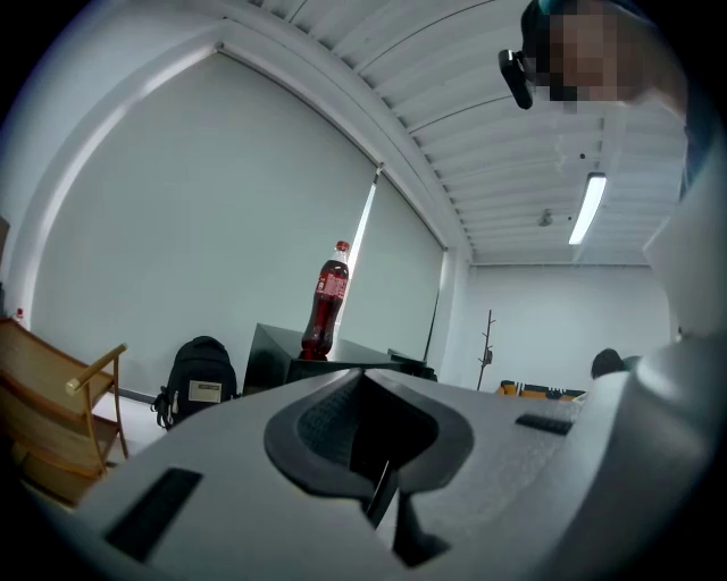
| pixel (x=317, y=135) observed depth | 1.01 metres. |
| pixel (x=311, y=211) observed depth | 1.05 metres. |
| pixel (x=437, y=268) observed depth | 2.60 metres. |
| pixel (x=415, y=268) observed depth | 2.03 metres. |
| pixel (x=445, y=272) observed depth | 2.70 metres. |
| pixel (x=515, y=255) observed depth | 2.75 metres. |
